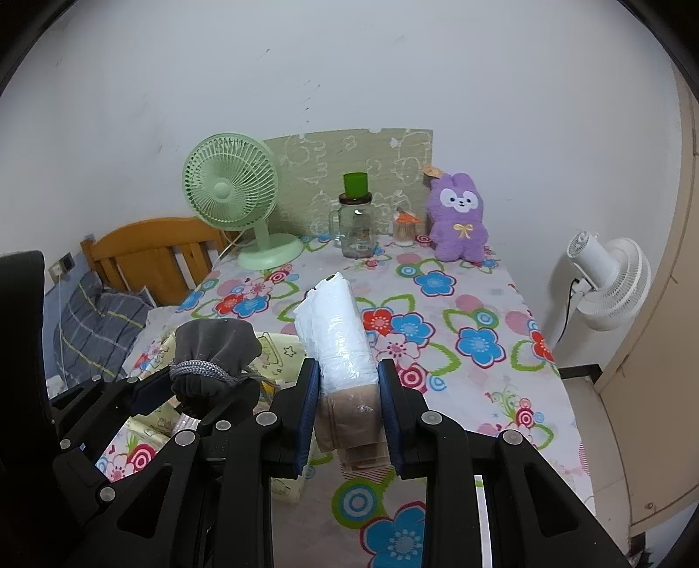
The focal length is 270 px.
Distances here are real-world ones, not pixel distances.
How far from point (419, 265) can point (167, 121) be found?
0.840 metres

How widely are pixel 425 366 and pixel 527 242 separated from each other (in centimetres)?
58.3

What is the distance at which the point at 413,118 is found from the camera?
519 millimetres

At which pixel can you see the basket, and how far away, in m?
[280,345], 0.280 m

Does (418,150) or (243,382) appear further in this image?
(418,150)

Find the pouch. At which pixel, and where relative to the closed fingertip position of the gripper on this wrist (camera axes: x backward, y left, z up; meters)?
[214,345], offset (-0.006, 0.075, 0.011)

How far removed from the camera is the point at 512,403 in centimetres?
28.0

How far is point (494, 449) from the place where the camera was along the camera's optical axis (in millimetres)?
66

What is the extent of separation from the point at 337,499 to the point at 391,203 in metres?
0.645

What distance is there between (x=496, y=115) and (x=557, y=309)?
69.7 cm

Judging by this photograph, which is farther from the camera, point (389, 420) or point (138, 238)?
point (138, 238)

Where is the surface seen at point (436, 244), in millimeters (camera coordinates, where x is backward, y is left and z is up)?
(-575, -201, 124)

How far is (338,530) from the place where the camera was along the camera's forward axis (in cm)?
18.9

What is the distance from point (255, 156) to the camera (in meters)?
0.425

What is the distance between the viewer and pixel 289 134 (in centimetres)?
57.7

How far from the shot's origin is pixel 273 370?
30.2 centimetres

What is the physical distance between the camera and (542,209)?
58.5cm

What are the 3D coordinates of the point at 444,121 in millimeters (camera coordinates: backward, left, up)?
(-511, -232, 425)

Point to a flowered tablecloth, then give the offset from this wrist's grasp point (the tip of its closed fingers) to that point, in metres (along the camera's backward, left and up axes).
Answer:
(437, 306), offset (-0.319, -0.155, 0.024)

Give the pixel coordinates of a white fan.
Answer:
(607, 280)

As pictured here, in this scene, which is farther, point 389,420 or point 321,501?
point 321,501
